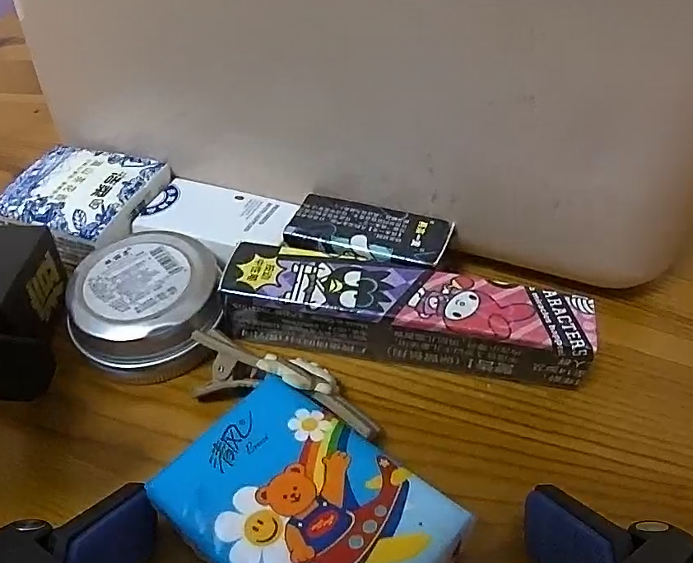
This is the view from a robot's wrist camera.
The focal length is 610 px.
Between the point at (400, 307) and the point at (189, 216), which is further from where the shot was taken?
The point at (189, 216).
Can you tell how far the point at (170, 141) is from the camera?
9 in.
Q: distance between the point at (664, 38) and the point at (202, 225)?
6 in.
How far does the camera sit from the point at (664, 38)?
5 in.
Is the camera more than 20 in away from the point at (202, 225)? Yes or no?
No.
